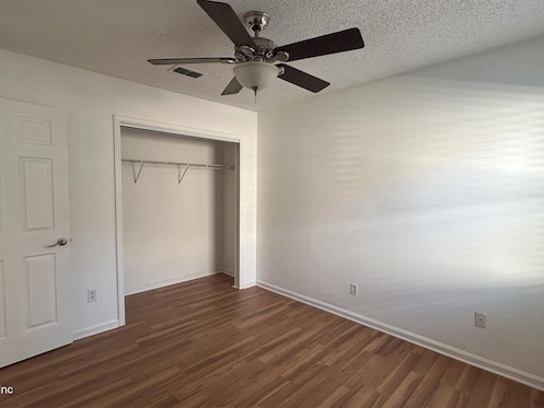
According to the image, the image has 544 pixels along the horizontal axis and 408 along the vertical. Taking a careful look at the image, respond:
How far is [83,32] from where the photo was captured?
1994 mm

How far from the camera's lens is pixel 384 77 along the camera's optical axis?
2891 mm

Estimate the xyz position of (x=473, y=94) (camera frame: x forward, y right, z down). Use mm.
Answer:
(2441, 1587, -868)

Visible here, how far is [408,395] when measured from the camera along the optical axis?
2.11 meters

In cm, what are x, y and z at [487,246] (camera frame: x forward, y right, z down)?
(243, 169, 34)

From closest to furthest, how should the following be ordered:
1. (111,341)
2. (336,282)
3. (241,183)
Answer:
(111,341)
(336,282)
(241,183)

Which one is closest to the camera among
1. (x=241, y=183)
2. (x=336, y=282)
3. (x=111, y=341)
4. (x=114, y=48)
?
(x=114, y=48)

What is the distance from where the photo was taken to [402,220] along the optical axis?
2870mm

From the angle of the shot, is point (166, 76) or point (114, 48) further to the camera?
point (166, 76)

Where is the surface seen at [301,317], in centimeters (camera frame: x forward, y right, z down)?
(326, 31, 124)

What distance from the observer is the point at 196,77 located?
9.16 feet

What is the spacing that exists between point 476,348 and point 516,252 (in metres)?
0.84

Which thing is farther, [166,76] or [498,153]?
[166,76]

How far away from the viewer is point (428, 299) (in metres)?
2.74

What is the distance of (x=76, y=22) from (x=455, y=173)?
9.93 feet

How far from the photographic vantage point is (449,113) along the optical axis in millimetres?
2566

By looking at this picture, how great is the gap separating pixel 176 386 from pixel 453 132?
2.93 m

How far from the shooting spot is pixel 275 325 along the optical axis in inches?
120

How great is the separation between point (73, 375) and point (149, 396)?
2.23ft

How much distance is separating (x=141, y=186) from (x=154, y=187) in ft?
0.60

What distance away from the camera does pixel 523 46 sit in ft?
7.31

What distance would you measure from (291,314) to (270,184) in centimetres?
167
